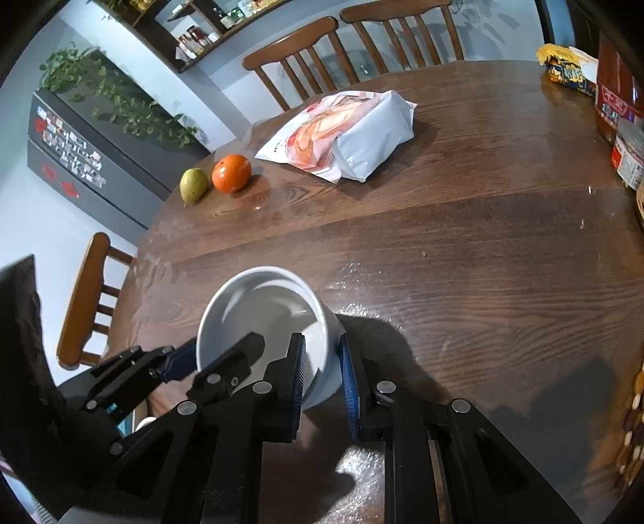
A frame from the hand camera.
Prompt: I want the one farther from the camera, point (340, 402) or point (420, 139).
Response: That would be point (420, 139).

Prompt: How far is point (420, 139) away from point (399, 294)?
Response: Estimated: 17.2 centimeters.

Prompt: what is distance of point (231, 149) to the camera
Response: Depth: 45.9 centimeters.

Prompt: How far off is point (498, 110) from whoever took this picture?
Response: That's 18.2 centimeters.

Prompt: What's the depth to point (413, 420)?
Response: Roughly 6.2 centimeters.

Prompt: Which one's further back, point (399, 294) or point (239, 81)?
Response: Point (239, 81) is deeper.

Prompt: Say how far point (231, 149) is from point (239, 81).
Response: Somewhere around 95.5 centimeters.

